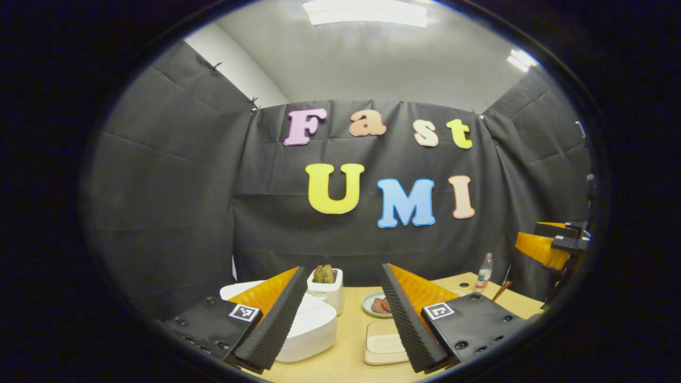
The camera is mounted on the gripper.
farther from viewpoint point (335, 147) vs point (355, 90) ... Point (355, 90)
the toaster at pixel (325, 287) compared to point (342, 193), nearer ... The toaster at pixel (325, 287)
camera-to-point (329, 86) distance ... 237.8 cm
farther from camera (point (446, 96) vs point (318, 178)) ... Point (446, 96)
